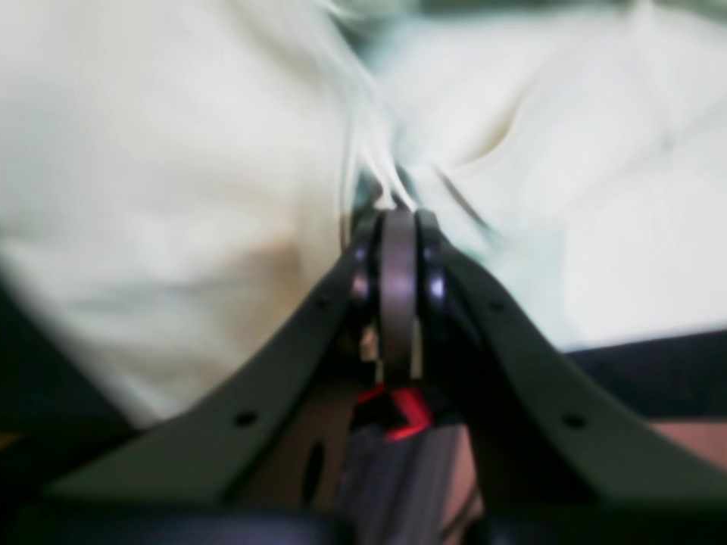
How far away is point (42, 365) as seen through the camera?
26.2cm

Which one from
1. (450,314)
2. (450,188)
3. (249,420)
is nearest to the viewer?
(249,420)

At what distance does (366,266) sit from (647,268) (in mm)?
104

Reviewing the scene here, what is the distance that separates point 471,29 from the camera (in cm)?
11.4

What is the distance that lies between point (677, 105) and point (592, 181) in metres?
0.030

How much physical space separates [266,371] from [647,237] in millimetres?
129

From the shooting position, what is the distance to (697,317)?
0.135m

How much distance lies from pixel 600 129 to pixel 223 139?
0.123 m

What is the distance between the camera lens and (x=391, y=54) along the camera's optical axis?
12.1cm

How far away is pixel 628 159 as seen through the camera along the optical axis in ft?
0.374

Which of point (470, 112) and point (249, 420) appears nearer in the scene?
point (249, 420)

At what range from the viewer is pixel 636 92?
0.107 m

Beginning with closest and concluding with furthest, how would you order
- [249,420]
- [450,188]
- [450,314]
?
1. [249,420]
2. [450,314]
3. [450,188]

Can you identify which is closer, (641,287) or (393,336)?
(393,336)

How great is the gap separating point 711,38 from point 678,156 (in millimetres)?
32

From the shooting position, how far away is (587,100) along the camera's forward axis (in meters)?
0.110

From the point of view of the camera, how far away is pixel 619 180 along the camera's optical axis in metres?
0.117

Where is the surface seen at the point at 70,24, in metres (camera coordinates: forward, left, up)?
(0.153, 0.100, 0.086)

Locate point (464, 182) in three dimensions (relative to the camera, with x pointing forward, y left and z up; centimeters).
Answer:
(12.7, -3.2, 2.8)

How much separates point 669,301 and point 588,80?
0.083 meters

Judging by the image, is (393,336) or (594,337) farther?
(594,337)

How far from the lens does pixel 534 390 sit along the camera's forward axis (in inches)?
2.41

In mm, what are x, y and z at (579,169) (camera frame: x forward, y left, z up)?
(118, -65, 31)
